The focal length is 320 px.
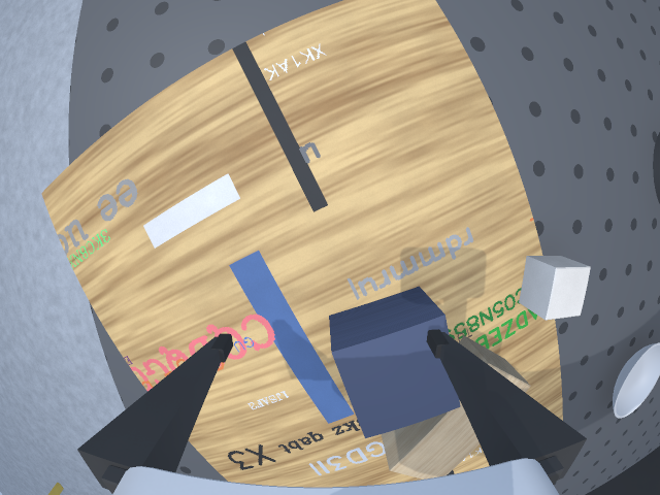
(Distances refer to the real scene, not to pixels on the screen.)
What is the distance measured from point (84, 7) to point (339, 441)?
0.405 meters

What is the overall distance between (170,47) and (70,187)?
0.398ft

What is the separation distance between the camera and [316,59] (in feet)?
0.548

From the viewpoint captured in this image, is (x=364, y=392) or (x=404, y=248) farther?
(x=404, y=248)

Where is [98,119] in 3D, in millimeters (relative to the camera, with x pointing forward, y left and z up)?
(168, 160, 89)

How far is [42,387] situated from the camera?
3.849ft

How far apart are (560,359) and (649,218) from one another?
16.3cm

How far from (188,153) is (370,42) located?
130 millimetres

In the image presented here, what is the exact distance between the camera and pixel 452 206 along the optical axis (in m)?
0.187

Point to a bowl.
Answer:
[636,380]

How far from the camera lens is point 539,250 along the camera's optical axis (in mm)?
195

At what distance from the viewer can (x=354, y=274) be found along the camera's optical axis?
0.637 feet

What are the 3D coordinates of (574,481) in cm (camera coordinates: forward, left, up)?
(26.9, -34.5, -32.9)

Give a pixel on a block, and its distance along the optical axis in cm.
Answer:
(392, 361), 15.6 cm

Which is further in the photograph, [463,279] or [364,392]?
[463,279]

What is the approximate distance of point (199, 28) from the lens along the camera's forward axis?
16.0cm

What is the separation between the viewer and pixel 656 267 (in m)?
0.205

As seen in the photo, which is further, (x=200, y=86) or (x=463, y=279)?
(x=463, y=279)

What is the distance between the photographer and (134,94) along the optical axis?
167 millimetres
